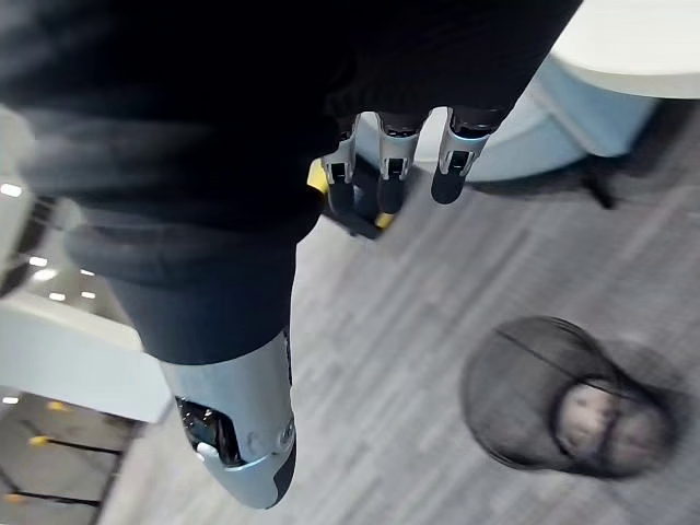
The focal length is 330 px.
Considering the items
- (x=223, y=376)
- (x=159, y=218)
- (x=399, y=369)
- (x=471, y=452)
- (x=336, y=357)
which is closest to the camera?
(x=159, y=218)

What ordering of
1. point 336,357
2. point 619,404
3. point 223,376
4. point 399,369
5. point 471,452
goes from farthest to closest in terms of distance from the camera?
1. point 336,357
2. point 399,369
3. point 471,452
4. point 619,404
5. point 223,376

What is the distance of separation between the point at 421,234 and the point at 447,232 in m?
0.145

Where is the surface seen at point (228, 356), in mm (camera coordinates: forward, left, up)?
(75, 26, -18)

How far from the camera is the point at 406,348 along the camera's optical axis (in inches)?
40.62

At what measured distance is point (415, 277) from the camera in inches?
45.87

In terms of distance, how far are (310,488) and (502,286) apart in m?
0.909

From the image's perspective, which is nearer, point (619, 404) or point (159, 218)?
point (159, 218)

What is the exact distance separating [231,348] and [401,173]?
0.129 m

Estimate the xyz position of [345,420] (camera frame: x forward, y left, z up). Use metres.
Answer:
(1.126, -0.012, -0.498)

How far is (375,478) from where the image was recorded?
35.49 inches

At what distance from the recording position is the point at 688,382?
483 mm

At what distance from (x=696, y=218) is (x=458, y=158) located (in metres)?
0.711

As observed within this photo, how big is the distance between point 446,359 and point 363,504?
18.15 inches

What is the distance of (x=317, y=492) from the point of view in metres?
1.071

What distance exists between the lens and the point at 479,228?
100.3 cm

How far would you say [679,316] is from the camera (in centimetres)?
52.6

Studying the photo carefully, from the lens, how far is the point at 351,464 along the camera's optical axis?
1.002m

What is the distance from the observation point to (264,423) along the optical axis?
0.288 ft

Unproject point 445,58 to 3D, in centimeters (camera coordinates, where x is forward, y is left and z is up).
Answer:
(6.1, -1.9, 4.0)

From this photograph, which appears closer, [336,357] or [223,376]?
[223,376]

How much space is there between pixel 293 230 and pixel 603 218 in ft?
2.808

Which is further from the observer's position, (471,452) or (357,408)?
(357,408)
